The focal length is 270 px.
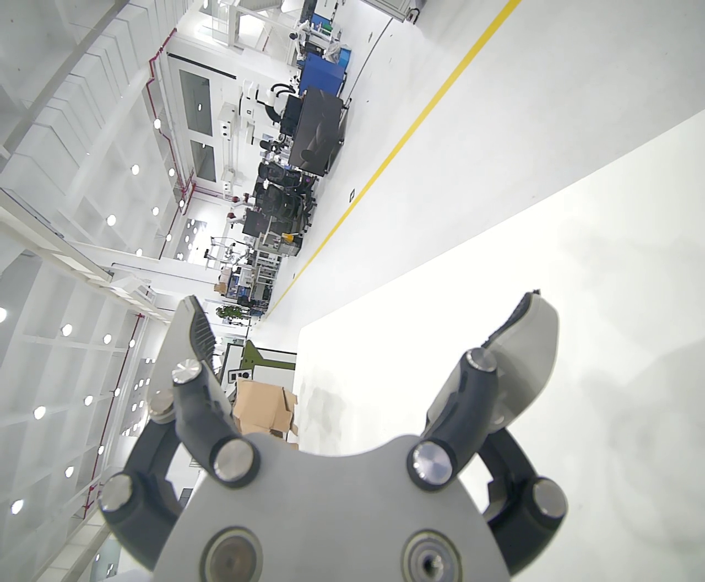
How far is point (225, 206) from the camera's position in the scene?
20.148 ft

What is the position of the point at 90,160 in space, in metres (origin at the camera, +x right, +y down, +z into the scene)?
(-4.104, -1.955, 3.906)

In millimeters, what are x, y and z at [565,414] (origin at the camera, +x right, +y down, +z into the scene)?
(152, 91, 166)

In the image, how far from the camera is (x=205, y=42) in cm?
467.9

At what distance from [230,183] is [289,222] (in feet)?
11.31

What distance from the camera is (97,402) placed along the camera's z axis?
519.1 centimetres

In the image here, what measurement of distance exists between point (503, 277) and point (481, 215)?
99.5 centimetres

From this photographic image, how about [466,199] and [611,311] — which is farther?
[466,199]

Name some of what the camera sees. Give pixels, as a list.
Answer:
- carton (264, 408)

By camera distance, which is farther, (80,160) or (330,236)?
(80,160)

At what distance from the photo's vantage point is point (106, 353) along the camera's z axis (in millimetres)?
5394

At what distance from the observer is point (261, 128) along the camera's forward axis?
3.08 metres

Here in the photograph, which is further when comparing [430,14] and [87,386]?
[87,386]

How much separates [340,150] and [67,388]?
6.30 metres

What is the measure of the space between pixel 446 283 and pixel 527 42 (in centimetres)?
141.4

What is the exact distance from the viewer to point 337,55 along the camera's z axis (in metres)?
3.67

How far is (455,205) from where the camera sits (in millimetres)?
1256

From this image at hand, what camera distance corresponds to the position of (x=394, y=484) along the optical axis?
0.05 m
